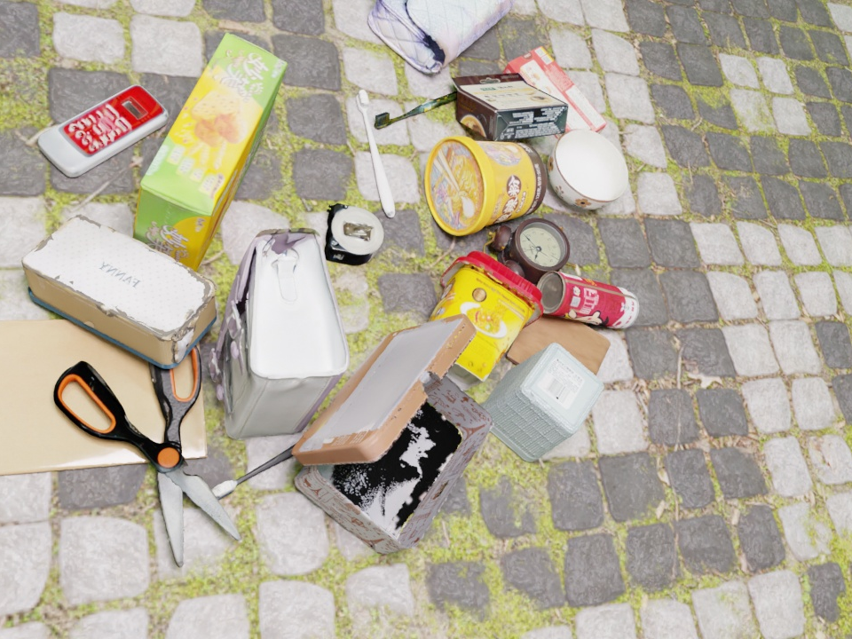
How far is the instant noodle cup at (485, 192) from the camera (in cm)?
100.8
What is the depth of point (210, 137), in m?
0.806
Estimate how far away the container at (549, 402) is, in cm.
91.6
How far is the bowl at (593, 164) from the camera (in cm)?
110.4
